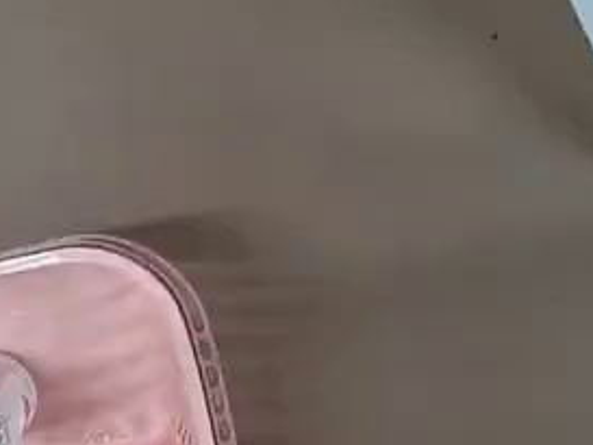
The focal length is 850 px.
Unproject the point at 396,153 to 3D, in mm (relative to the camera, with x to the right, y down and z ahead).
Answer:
(66, -47, 609)

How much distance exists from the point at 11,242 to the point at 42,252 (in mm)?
178

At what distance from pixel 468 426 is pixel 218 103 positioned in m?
0.296

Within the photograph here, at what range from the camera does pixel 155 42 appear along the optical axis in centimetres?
57.7

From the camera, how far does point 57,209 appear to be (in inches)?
22.64

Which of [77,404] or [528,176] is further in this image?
[528,176]

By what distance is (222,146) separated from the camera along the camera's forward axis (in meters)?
0.590

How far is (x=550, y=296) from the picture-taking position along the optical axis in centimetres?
63.5

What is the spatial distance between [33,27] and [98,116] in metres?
0.074

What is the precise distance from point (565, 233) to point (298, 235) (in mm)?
188

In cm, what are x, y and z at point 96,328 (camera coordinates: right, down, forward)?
(-14.2, 7.5, 58.2)

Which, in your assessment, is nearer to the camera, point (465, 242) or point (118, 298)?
point (118, 298)

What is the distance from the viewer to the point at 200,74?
58.4 cm

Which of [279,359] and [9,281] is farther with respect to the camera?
[279,359]

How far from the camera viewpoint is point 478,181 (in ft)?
2.033

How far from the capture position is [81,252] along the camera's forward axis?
41.1 cm

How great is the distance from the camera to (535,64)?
61.9 cm

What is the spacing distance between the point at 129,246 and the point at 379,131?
24.7 centimetres

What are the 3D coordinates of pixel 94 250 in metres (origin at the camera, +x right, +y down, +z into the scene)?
(-0.101, 0.014, 0.411)

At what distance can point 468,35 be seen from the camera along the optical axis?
0.610m

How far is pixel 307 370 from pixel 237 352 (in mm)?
52
